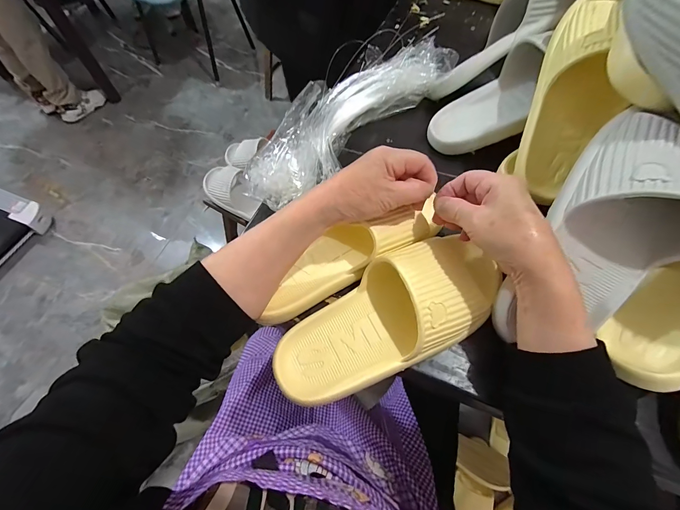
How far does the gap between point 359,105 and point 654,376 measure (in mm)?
470

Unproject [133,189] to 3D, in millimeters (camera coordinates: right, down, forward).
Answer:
(-1139, -360, 1745)

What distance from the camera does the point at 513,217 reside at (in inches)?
9.99

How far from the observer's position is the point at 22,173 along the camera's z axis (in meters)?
2.065

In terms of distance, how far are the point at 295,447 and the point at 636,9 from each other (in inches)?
22.49

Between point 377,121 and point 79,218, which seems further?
point 79,218

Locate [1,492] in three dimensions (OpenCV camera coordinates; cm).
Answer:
(-17.8, 12.5, 16.6)

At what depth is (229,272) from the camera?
0.904 ft

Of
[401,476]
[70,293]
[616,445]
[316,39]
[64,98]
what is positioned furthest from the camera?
[64,98]

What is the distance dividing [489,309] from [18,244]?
82.34 inches

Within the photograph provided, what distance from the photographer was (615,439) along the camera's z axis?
0.789 ft

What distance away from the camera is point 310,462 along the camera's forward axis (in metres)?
0.403

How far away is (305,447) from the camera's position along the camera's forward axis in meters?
0.423

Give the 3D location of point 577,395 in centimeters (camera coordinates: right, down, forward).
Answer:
(19.2, 11.4, 25.8)

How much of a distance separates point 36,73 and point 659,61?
111.06 inches

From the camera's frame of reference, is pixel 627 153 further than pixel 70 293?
No

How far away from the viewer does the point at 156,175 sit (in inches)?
70.80

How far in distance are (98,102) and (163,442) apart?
2.663 m

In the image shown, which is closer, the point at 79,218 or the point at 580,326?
the point at 580,326

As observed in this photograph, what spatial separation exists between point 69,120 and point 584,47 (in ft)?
9.133

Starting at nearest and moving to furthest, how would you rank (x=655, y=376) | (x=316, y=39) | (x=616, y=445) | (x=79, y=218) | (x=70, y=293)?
1. (x=616, y=445)
2. (x=655, y=376)
3. (x=316, y=39)
4. (x=70, y=293)
5. (x=79, y=218)

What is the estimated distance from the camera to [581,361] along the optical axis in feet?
0.855

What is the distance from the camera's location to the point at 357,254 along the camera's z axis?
1.230 ft
